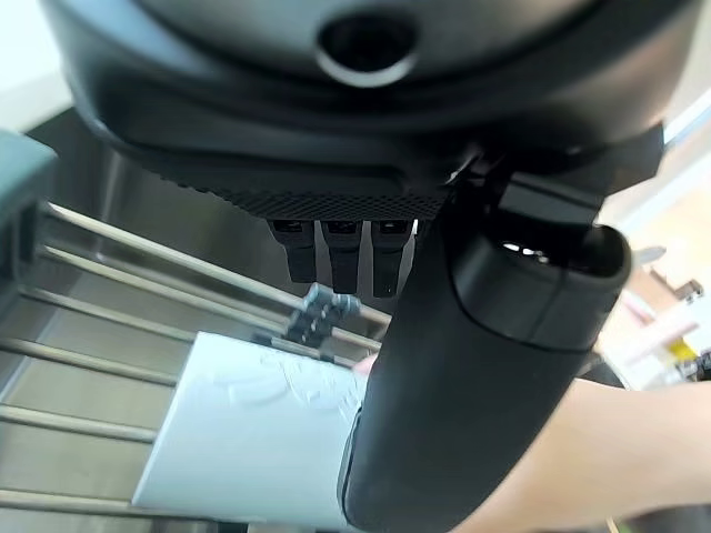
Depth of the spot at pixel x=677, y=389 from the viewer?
0.163 m
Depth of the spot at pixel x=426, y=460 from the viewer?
0.089 m
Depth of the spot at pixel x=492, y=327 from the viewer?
0.066 m
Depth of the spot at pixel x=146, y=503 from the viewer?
0.147 m
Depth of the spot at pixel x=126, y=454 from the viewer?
0.196 m
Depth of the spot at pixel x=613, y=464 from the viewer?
0.144 m
